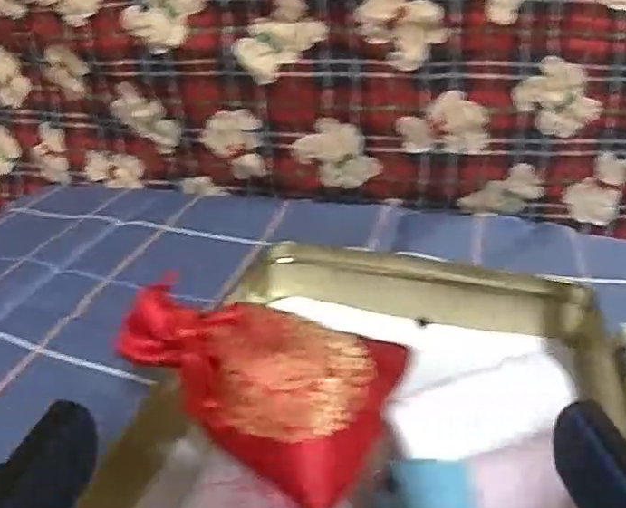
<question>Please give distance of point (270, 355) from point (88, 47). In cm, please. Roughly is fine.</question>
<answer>42 centimetres</answer>
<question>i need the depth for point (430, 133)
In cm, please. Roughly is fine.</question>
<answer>46 centimetres</answer>
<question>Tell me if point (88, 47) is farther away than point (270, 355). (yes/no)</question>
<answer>yes</answer>
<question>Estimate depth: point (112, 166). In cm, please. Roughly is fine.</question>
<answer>57 centimetres</answer>
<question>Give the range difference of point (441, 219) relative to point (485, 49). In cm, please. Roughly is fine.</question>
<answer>7 centimetres</answer>
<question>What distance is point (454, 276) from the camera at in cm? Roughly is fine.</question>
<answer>32 centimetres</answer>
